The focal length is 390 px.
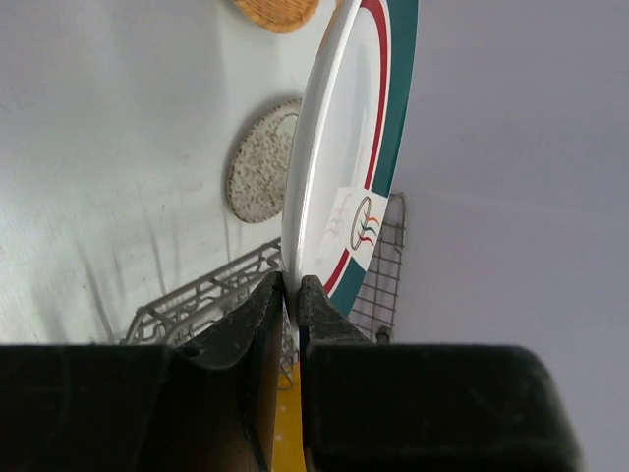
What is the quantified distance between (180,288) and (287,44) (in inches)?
11.16

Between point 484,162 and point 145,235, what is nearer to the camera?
point 145,235

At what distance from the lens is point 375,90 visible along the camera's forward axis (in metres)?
0.204

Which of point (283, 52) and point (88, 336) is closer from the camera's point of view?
point (88, 336)

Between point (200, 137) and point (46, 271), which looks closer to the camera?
point (46, 271)

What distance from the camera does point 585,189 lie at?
1.414 feet

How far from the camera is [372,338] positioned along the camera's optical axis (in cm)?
69.1

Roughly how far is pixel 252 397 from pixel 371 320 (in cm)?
63.9

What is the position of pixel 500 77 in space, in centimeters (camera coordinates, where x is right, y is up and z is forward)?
(22.1, 18.5, 43.5)

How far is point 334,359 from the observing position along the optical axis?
3.3 cm

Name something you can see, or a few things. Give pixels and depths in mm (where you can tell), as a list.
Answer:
- white green-rimmed plate [339, 129]
- small emblem [364, 222]: 244 mm

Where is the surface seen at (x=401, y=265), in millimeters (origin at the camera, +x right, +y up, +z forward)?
(150, -42, 614)

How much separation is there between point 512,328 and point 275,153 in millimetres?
412

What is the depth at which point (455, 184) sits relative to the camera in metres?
0.515

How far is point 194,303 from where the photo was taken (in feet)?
1.270

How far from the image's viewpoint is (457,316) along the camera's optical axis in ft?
1.934

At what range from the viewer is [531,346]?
53.8 centimetres

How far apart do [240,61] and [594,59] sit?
0.353m
